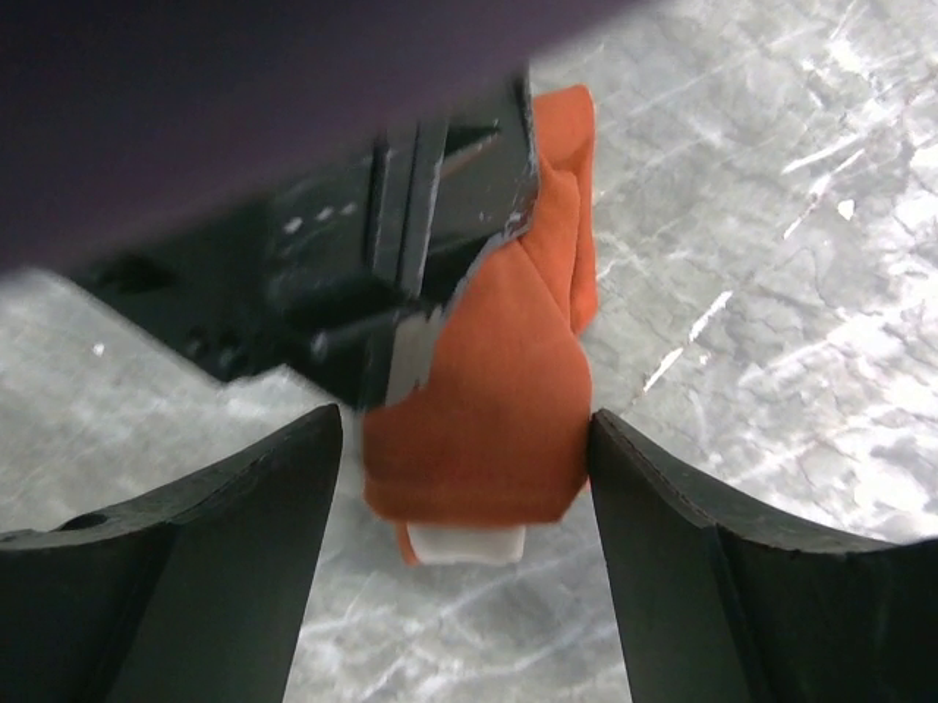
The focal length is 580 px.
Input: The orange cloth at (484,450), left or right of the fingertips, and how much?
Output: right 6 millimeters
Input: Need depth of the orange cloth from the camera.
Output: 136 millimeters
